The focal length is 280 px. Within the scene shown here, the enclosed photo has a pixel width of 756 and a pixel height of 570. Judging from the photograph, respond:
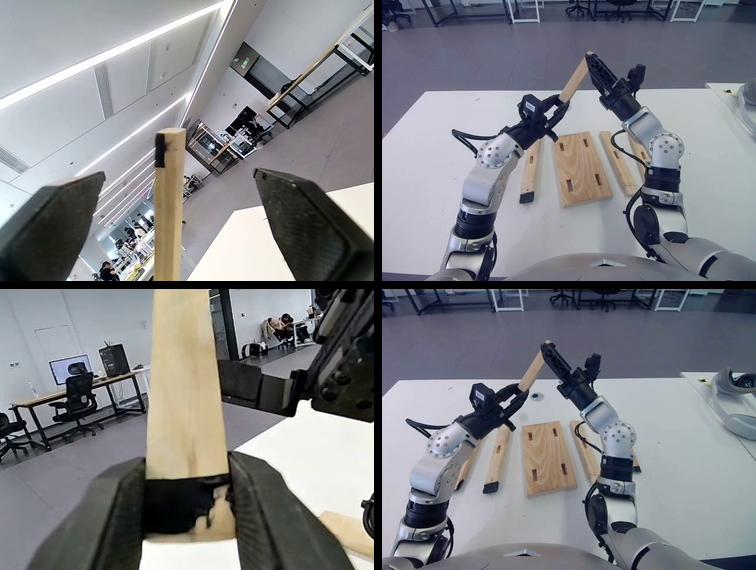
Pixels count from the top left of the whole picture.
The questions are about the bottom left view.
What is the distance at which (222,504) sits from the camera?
0.283ft

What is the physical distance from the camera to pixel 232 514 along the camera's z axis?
3.34 inches

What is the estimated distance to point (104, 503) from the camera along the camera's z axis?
2.58 inches

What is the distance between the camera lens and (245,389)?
0.173 meters

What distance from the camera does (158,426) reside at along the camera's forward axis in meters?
0.099

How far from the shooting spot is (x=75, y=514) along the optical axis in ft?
0.203

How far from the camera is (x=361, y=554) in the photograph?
1.079 ft

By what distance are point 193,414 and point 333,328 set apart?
4.07 inches

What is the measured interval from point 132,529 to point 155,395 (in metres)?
0.051

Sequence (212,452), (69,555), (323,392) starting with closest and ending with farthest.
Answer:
(69,555) → (212,452) → (323,392)

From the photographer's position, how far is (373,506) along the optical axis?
21.4 centimetres

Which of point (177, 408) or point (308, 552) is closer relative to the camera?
point (308, 552)

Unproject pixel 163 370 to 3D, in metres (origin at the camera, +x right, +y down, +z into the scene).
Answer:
(-0.009, -0.023, 0.111)

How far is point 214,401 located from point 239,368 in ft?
0.271

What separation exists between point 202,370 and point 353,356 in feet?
0.196

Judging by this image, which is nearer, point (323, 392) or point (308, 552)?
point (308, 552)

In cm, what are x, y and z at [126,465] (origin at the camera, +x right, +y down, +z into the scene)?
(-2.0, 1.1, 8.8)

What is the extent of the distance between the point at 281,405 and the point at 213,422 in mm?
86

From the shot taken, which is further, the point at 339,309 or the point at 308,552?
the point at 339,309

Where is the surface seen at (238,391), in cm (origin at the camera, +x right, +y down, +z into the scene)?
(3.1, -2.3, 17.3)

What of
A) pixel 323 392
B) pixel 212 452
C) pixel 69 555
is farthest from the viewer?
pixel 323 392

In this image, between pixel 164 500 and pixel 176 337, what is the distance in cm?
6.7

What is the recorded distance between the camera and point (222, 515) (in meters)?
0.085
